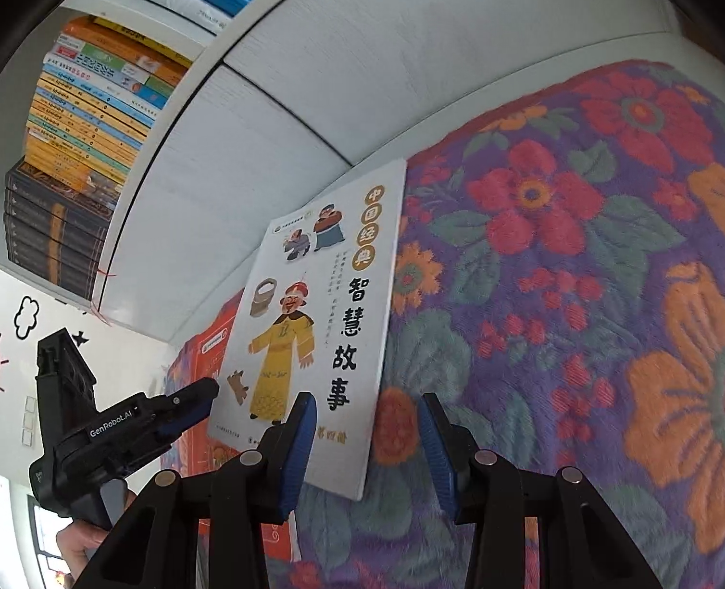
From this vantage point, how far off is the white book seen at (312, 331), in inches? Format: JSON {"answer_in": 7.3}
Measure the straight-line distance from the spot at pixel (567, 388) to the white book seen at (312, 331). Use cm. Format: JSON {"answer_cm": 14.6}
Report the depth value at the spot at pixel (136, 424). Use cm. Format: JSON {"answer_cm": 13.6}
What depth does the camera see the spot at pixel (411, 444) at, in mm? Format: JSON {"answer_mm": 117}
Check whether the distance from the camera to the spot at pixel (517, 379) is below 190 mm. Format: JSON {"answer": true}
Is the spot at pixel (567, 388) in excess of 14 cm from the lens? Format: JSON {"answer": false}
